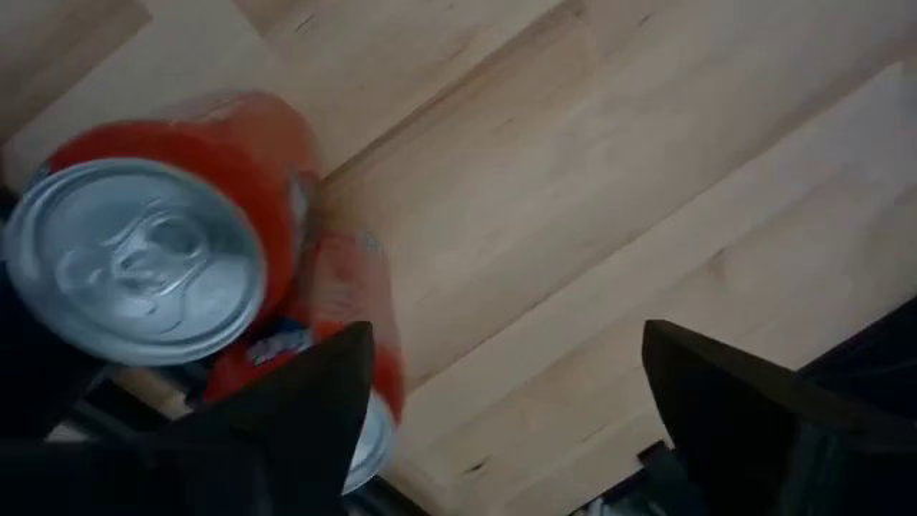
[request] Is the can near column 341, row 293 right of the gripper or left of it? Answer in a sentence.
[reply] To center on the can near column 341, row 293, the arm must translate left.
[request] Would a 10 centimetres advance of the TCP along its approach vector fall short of the can near column 341, row 293? Yes or no?
[reply] No.
